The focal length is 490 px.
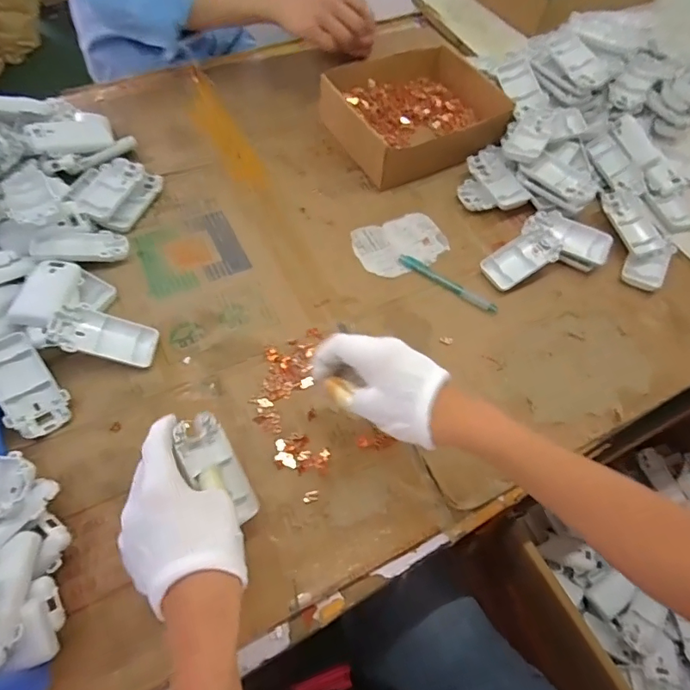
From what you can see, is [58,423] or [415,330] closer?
[58,423]

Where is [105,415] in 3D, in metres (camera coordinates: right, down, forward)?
(-0.232, 0.068, 0.470)

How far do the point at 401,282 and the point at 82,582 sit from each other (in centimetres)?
42.2

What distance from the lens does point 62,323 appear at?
46.6 cm

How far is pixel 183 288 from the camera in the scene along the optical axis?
54.4 centimetres

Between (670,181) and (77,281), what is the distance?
73.9cm

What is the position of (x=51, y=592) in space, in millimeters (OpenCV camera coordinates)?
(-218, 183, 360)

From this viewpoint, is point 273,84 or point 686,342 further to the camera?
point 273,84

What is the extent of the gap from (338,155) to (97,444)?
47.3 centimetres

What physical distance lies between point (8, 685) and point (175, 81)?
2.396 ft

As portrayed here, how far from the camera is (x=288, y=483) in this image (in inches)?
17.82

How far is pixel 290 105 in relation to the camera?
71.6 centimetres

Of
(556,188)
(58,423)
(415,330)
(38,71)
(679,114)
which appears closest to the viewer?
(58,423)

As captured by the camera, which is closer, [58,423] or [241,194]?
[58,423]

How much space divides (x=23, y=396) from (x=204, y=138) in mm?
404

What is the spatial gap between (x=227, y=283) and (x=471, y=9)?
2.253ft

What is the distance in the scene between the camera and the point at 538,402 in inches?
20.15

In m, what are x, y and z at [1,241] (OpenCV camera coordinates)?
(-0.367, -0.111, 0.519)

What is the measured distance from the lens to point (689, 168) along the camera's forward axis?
67.6 cm

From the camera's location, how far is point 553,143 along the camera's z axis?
2.101 ft

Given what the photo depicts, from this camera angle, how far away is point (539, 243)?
0.582 metres

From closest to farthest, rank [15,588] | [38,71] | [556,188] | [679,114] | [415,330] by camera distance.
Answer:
[15,588] → [415,330] → [556,188] → [679,114] → [38,71]

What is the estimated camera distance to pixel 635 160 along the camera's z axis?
0.646 meters
